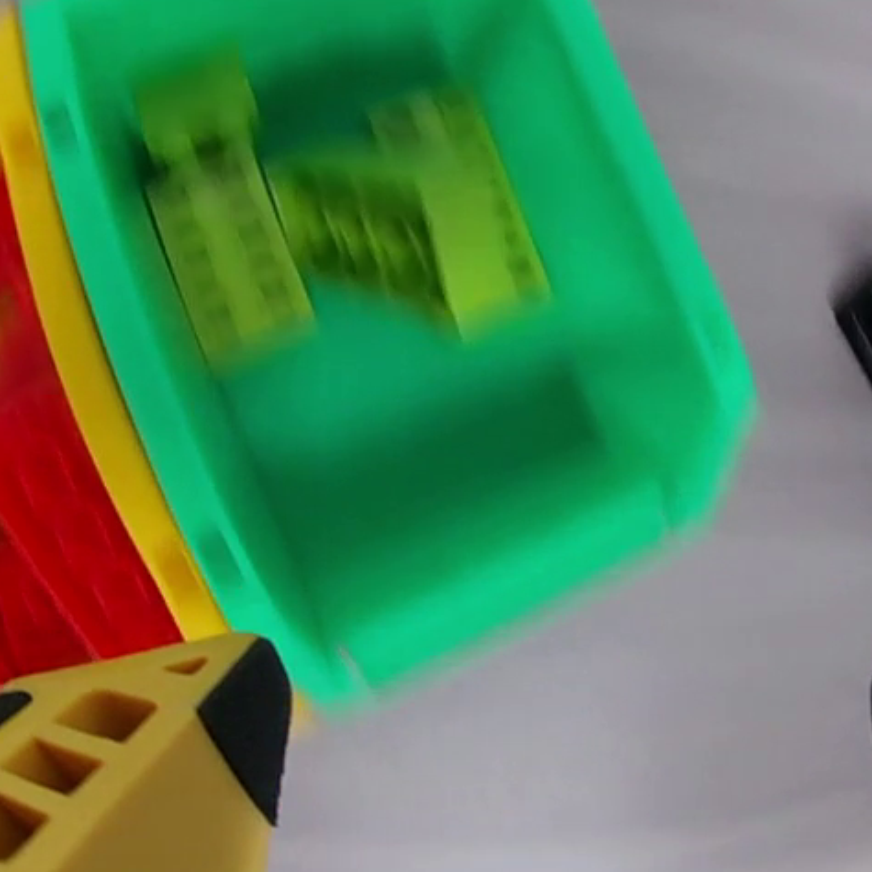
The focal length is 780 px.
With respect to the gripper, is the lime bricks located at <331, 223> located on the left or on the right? From what I can see, left.
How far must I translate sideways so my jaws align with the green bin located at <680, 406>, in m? Roughly 0.029 m right for the green bin located at <680, 406>.
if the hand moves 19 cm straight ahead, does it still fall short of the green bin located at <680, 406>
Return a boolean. False
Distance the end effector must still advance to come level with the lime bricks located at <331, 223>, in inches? Around 4.6 in to go.
